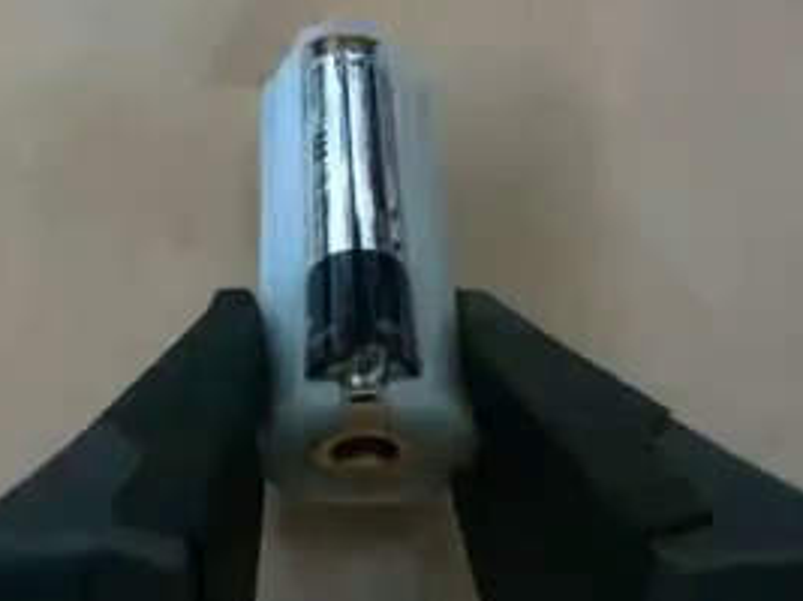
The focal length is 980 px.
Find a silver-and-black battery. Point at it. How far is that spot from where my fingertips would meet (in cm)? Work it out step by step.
Where the fingertips would meet: at (354, 331), depth: about 11.0 cm
Silver-and-black battery: at (350, 226), depth: about 9.9 cm
Ahead = object depth - fingertip depth = 9.9 - 11.0 = -1.1 cm
Right of the fingertips: about -0.1 cm
Down from the fingertips: about -1.2 cm
Distance = sqrt(ahead^2 + right^2 + down^2) = sqrt((-1.1)^2 + (-0.1)^2 + (-1.2)^2) = 1.6 cm
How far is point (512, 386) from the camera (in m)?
0.081
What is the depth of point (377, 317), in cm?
9.3
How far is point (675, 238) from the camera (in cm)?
12.5
